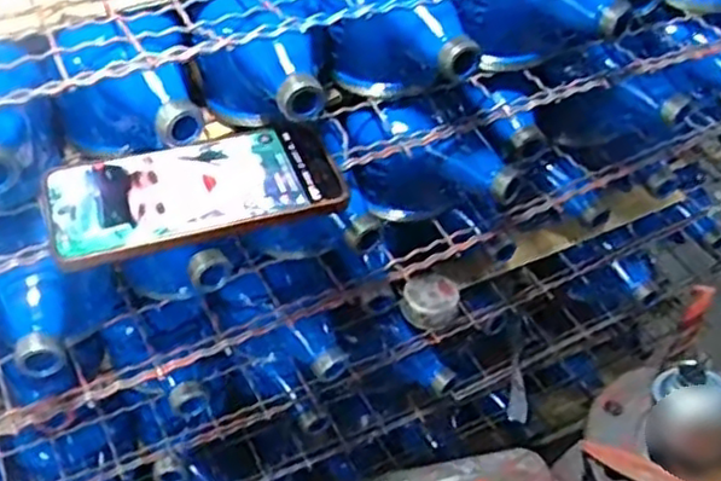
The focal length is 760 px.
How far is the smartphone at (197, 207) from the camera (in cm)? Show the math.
Opposite edges: (46, 222), (335, 164)
Real size parallel to the image plane ≈ 16.9 cm
Apparent size = √((335 − 46)² + (222 − 164)²) = 295 px
Distance = focal length × real size / apparent size = 760 × 16.9 / 295 = 43.5 cm
